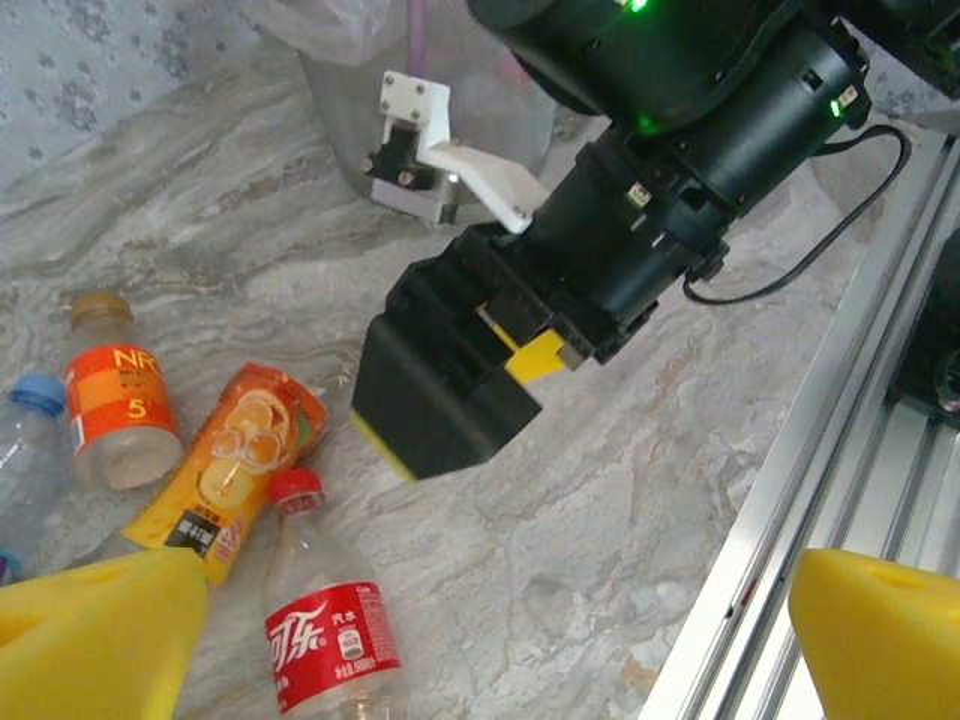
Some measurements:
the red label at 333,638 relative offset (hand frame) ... Left: 3.0 in, down: 6.8 in, forward: 5.0 in.
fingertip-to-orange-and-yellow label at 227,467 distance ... 11.4 in.
